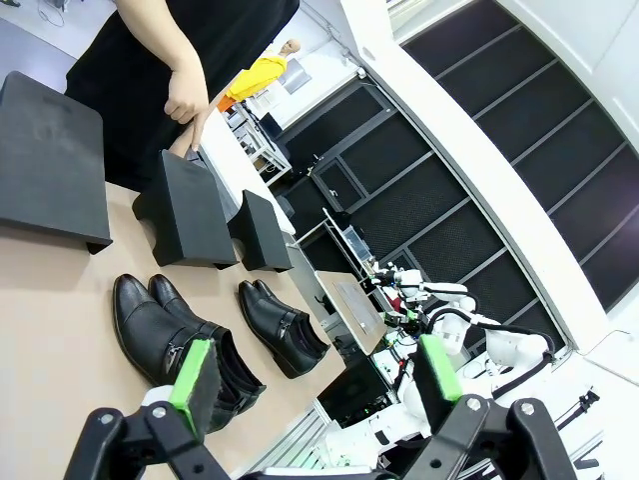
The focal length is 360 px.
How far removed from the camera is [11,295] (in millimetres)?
324

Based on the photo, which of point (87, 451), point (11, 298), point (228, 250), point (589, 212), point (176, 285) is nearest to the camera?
point (87, 451)

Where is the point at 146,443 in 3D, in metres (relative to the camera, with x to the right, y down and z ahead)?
(-0.053, 0.061, 0.091)

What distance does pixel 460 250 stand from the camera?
442.5 cm

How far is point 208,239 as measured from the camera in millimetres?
758

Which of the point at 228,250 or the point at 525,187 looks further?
the point at 525,187

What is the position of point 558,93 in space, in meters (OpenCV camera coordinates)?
(3.409, -2.159, 4.034)

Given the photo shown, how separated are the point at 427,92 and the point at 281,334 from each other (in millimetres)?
4783

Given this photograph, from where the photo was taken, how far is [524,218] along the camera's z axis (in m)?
3.92

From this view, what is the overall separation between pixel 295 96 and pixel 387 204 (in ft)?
8.02

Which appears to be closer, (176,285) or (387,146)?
(176,285)

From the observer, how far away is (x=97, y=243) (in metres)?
0.50

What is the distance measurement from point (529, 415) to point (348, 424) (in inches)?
88.75

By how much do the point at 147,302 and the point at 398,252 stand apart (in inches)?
172.39

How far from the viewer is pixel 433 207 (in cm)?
461.8

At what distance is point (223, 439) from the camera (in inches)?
20.00

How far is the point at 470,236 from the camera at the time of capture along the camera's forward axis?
4.41 metres

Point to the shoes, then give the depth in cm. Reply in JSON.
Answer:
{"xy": [160, 331], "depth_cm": 46.5}
